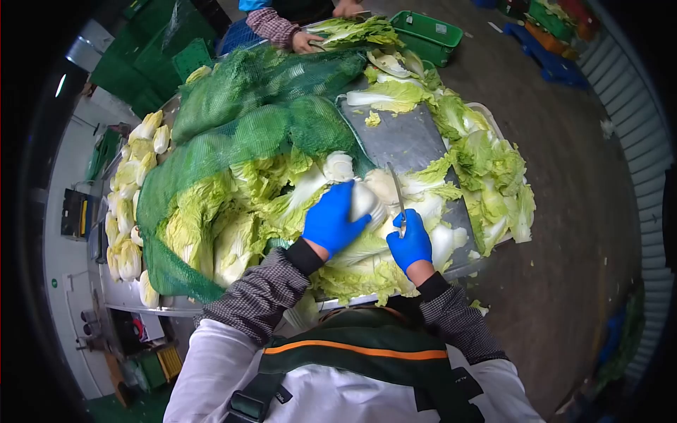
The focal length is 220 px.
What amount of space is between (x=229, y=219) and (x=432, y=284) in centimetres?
50.6

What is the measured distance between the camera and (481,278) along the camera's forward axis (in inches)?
44.33

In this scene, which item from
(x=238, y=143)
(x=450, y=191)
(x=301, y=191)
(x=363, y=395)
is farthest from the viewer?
(x=301, y=191)

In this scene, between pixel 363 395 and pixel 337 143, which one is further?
pixel 337 143

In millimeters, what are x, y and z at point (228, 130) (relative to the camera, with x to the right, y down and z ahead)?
(-305, -221, 436)

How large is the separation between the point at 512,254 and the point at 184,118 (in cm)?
174.1

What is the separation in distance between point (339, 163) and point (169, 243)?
0.488 metres

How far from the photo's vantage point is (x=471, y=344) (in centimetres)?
26.8

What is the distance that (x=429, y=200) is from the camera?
1.629ft

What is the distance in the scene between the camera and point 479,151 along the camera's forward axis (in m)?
0.563

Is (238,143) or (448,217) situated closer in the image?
(238,143)

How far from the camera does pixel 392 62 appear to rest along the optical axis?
578mm

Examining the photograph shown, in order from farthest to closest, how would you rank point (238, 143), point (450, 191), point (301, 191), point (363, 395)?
point (301, 191) → point (450, 191) → point (238, 143) → point (363, 395)

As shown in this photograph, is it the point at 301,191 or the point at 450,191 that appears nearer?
the point at 450,191

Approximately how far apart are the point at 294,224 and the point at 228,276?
217mm

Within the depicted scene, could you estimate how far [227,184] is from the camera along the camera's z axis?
0.461 meters

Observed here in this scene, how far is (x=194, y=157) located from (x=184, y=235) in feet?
0.618

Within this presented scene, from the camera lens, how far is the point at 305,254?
13.34 inches

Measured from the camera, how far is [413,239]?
36.6cm

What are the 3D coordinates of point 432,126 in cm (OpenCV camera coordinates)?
(22.6, -26.3, 54.2)

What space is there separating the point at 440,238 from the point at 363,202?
0.216 metres

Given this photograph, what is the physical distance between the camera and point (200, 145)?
409 millimetres

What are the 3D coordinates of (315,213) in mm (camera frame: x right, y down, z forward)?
(-62, -10, 361)
